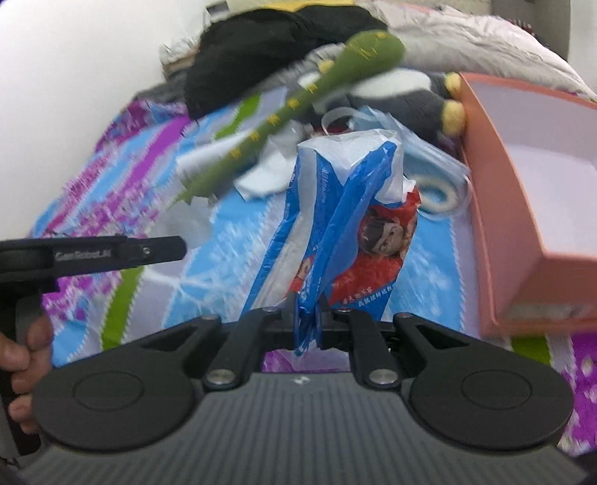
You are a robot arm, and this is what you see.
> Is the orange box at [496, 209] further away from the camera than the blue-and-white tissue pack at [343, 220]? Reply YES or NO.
YES
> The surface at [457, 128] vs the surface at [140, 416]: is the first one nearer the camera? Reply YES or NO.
NO
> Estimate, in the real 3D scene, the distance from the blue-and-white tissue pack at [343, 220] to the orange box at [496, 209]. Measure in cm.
The straight-line distance between the blue-and-white tissue pack at [343, 220] and the orange box at [496, 209] is 18 centimetres.
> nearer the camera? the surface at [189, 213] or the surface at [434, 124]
In the depth comparison of the surface at [189, 213] and the surface at [434, 124], the closer one is the surface at [189, 213].
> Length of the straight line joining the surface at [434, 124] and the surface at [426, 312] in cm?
The estimated distance from the surface at [426, 312] to the surface at [434, 124] is 24 centimetres.
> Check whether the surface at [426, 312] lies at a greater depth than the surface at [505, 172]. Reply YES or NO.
YES
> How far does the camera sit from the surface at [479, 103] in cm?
The camera's distance to the surface at [479, 103] comes out to 24 centimetres.
